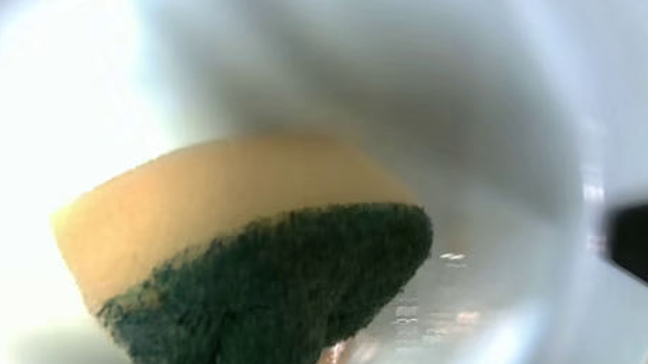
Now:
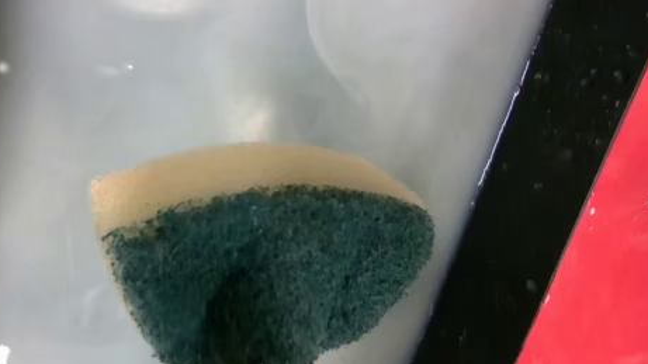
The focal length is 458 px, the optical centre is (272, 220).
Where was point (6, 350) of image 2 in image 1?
out of view
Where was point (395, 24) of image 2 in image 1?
out of view
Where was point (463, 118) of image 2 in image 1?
out of view
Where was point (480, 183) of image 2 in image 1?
out of view
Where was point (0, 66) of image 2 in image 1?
out of view
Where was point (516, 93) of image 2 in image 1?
out of view
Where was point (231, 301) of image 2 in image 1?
moved
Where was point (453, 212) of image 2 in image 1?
out of view
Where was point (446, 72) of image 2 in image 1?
out of view
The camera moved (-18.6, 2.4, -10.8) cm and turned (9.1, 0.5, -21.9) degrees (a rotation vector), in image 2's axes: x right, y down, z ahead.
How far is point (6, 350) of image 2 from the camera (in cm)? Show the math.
Match in image 1: out of view, so can't triangulate
Depth by eye ≈ 14.5 cm
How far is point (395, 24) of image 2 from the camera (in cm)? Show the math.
Match in image 1: out of view, so can't triangulate
Depth by eye ≈ 14.8 cm
